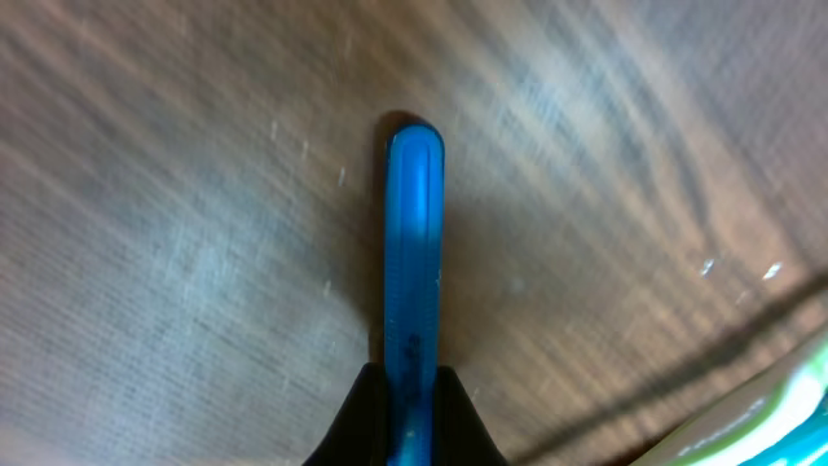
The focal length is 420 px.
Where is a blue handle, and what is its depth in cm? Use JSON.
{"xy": [415, 149], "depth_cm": 7.7}
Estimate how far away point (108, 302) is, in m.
0.090
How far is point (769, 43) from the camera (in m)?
0.076
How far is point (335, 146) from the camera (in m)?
0.080
